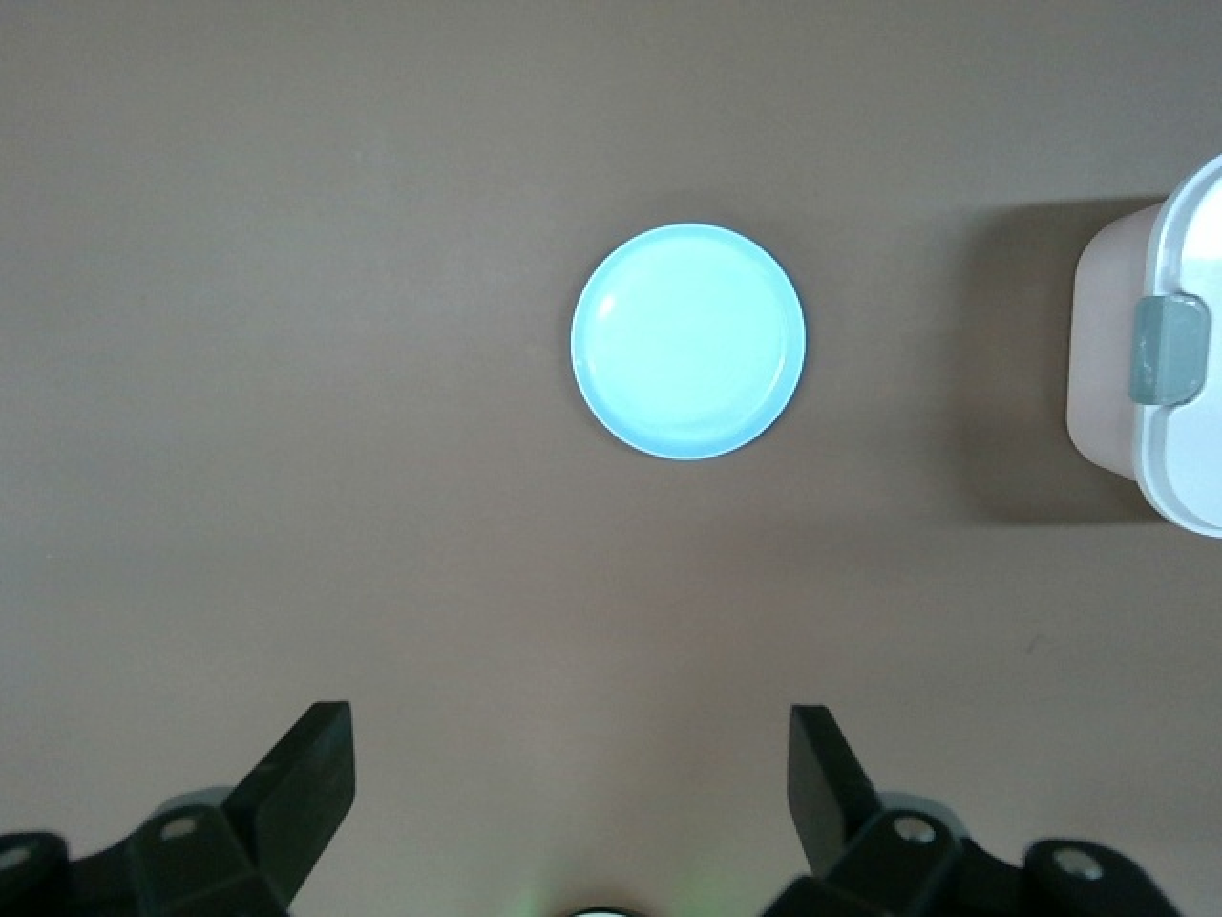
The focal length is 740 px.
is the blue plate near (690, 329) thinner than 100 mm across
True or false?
False.
